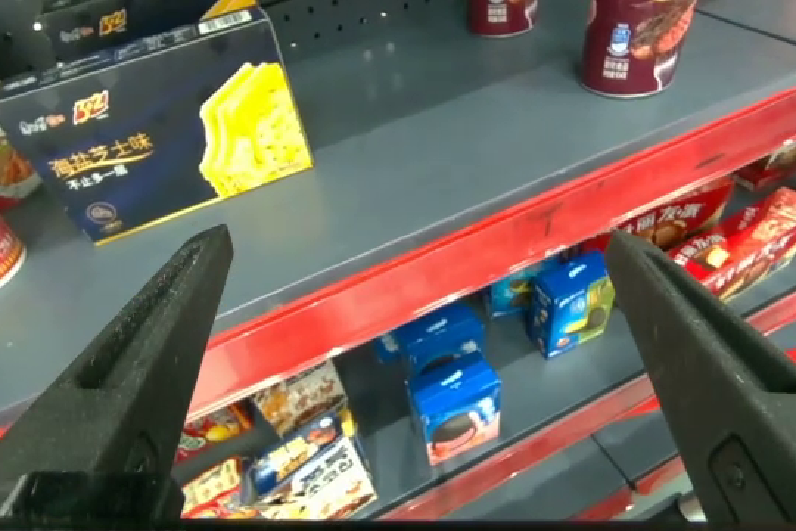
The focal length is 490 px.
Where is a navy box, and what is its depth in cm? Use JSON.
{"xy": [151, 140], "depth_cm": 29.1}
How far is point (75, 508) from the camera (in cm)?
6.4
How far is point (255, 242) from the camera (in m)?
0.305
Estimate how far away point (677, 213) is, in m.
0.693
